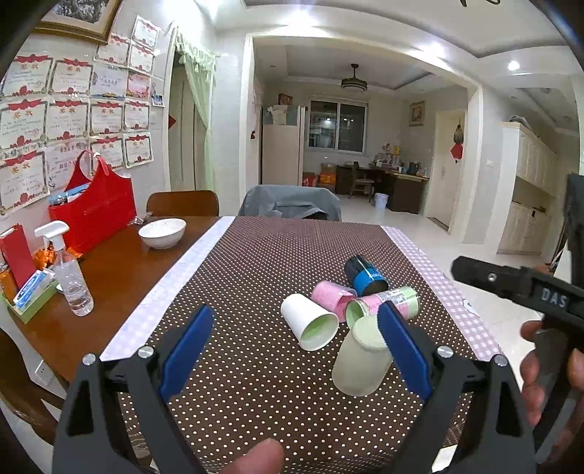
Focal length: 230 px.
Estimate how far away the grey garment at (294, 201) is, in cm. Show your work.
Actual size ≈ 48.5 cm
Edges: (244, 199), (339, 204)
Size in the image = √((339 - 244)² + (204 - 199)²) = 95 px
Depth = focal length · actual size / size in the image = 230 · 48.5 / 95 = 117.4 cm
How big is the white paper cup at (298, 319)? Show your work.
Actual size ≈ 10.2 cm
Edges: (280, 308), (332, 339)
Size in the image = √((332 - 280)² + (339 - 308)²) = 61 px
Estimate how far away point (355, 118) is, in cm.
451.6
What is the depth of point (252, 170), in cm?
299.0
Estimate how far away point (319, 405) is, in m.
0.240
